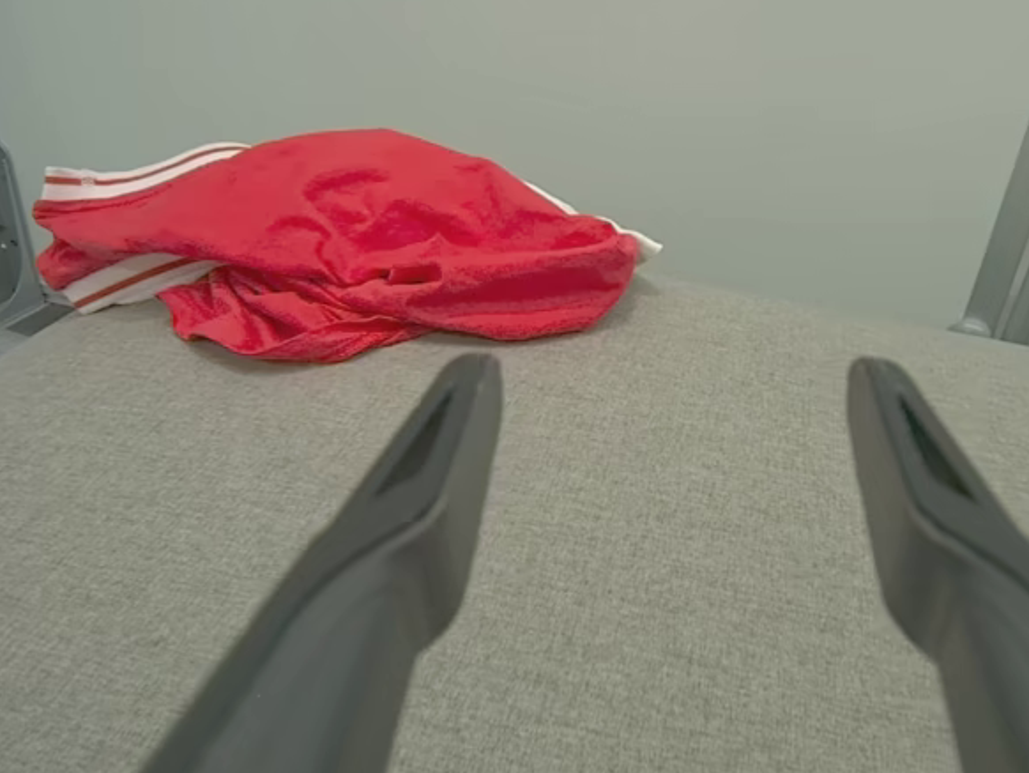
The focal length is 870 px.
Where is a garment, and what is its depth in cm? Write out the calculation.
Pixel: (320, 244)
Edge pixels: (43, 278), (595, 216)
Apparent size = √((595 - 43)² + (278 - 216)²) = 555 px
True size ≈ 26.1 cm
Depth = focal length · true size / apparent size = 870 · 26.1 / 555 = 40.9 cm
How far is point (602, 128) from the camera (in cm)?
75.1
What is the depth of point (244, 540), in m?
0.271
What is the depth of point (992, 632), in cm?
7.2
